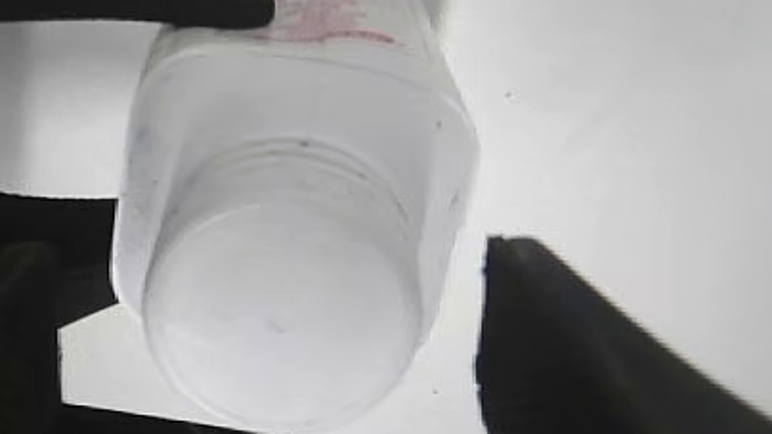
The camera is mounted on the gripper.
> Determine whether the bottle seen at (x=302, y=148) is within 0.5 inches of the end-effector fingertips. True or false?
false
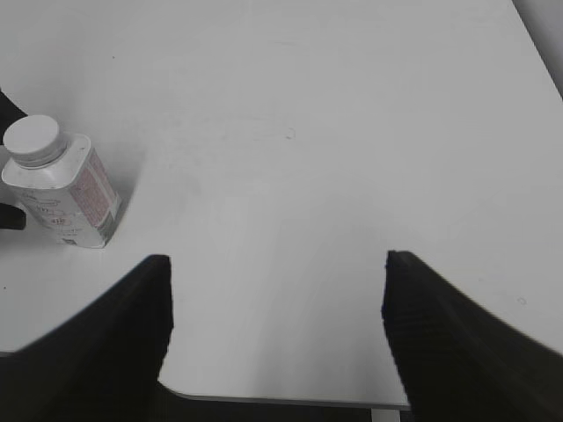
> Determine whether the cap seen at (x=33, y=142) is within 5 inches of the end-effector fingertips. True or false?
false
